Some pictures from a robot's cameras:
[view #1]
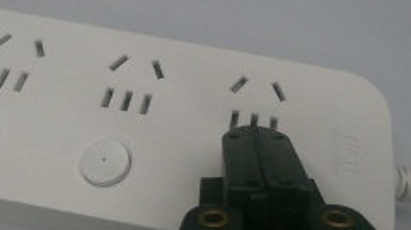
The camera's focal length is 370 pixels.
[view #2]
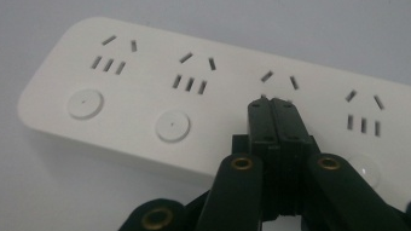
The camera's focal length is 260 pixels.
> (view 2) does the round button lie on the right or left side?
left
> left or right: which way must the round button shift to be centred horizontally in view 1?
right
